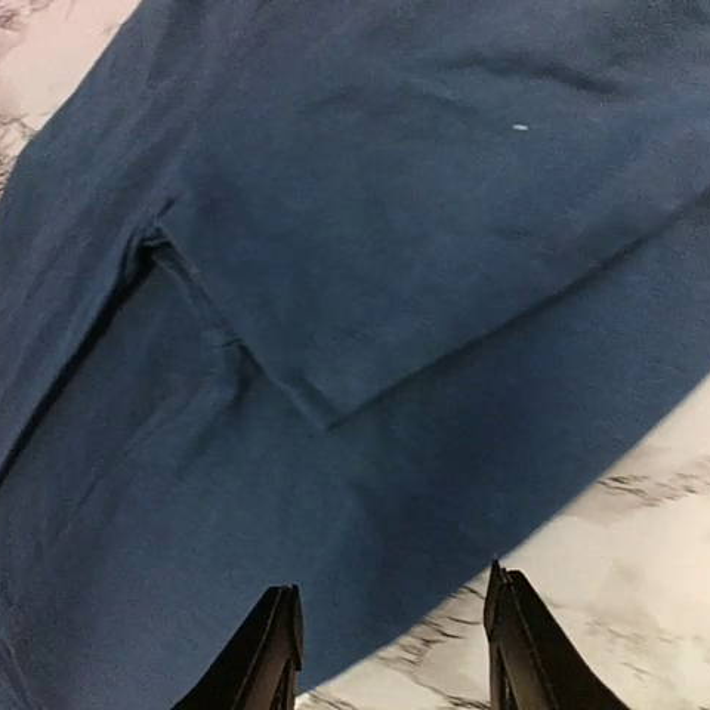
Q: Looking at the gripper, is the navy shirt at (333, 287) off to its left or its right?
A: It's left for the navy shirt at (333, 287).
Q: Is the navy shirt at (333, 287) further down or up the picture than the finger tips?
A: The navy shirt at (333, 287) is further up in the picture.
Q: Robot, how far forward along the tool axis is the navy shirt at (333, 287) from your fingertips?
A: 3.4 in along the approach axis.
